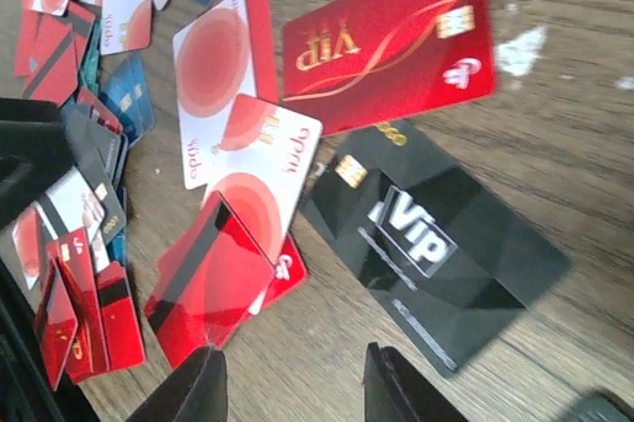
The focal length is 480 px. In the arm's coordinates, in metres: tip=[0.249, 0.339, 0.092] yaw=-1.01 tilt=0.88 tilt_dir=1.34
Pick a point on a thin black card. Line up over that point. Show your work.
Thin black card: pixel (446, 257)
Going straight down, the gripper lands at: (449, 337)
Offset right in the image ≈ 0.000 m
Offset up in the image ≈ 0.025 m
Image right, in the arm's axes = (cos(yaw), sin(yaw)) = (cos(-1.01), sin(-1.01)) = (0.532, -0.847)
Image up, in the arm's axes = (-sin(yaw), cos(yaw)) = (0.847, 0.532)
Move = offset right × image right + offset up × image up = 0.000 × (0.532, -0.847) + 0.025 × (0.847, 0.532) = (0.021, 0.013) m
New position = tip + move = (0.249, 0.339) + (0.021, 0.013) = (0.270, 0.352) m
Length of the move = √(0.021² + 0.013²) = 0.025 m
Lined up before moving (within 0.02 m)? 0.025 ≥ 0.02, so no
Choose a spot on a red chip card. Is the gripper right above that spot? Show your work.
Red chip card: pixel (213, 270)
Going straight down, the gripper lands at: (449, 337)
Offset right in the image ≈ -0.111 m
Offset up in the image ≈ 0.021 m
Image right, in the arm's axes = (cos(yaw), sin(yaw)) = (cos(-1.01), sin(-1.01)) = (0.532, -0.847)
Image up, in the arm's axes = (-sin(yaw), cos(yaw)) = (0.847, 0.532)
Move = offset right × image right + offset up × image up = -0.111 × (0.532, -0.847) + 0.021 × (0.847, 0.532) = (-0.041, 0.105) m
New position = tip + move = (0.249, 0.339) + (-0.041, 0.105) = (0.208, 0.444) m
Length of the move = √((-0.041)² + 0.105²) = 0.113 m
Lined up (within 0.02 m)? 0.113 ≥ 0.02, so no
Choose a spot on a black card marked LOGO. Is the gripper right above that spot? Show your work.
Black card marked LOGO: pixel (400, 217)
Going straight down, the gripper lands at: (449, 337)
Offset right in the image ≈ -0.015 m
Offset up in the image ≈ 0.039 m
Image right, in the arm's axes = (cos(yaw), sin(yaw)) = (cos(-1.01), sin(-1.01)) = (0.532, -0.847)
Image up, in the arm's axes = (-sin(yaw), cos(yaw)) = (0.847, 0.532)
Move = offset right × image right + offset up × image up = -0.015 × (0.532, -0.847) + 0.039 × (0.847, 0.532) = (0.025, 0.033) m
New position = tip + move = (0.249, 0.339) + (0.025, 0.033) = (0.274, 0.372) m
Length of the move = √(0.025² + 0.033²) = 0.041 m
Lined up (within 0.02 m)? 0.041 ≥ 0.02, so no
